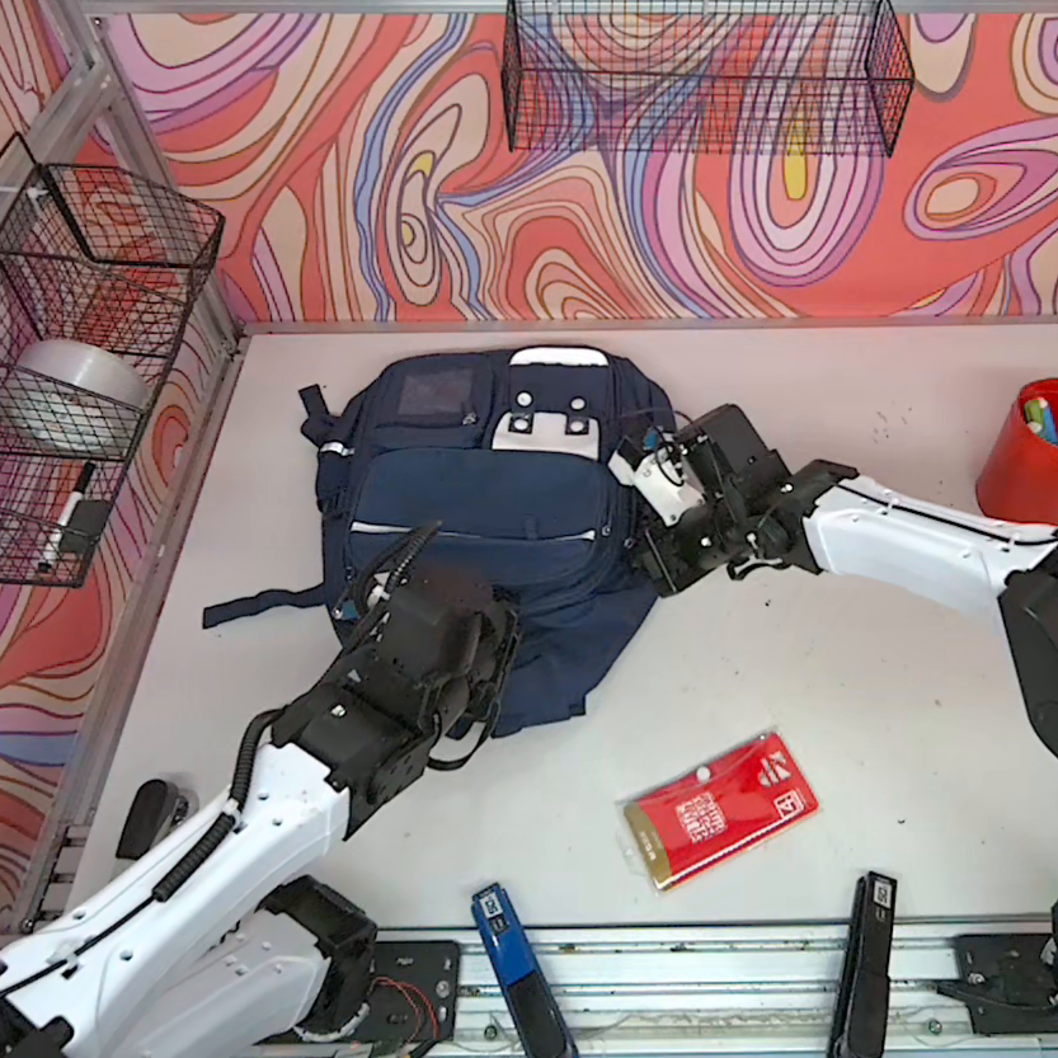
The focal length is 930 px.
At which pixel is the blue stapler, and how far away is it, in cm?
(492, 911), 75.2 cm
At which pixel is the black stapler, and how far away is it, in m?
(873, 921), 0.750 m
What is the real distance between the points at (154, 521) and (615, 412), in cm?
55.8
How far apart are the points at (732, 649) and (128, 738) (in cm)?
58.7
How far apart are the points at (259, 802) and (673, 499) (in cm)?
43.4
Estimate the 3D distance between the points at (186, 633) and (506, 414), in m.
0.391
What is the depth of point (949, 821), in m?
0.840
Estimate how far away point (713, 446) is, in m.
0.765
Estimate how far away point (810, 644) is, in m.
0.947
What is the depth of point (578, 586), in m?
0.859
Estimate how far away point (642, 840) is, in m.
0.817
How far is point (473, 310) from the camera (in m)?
1.268
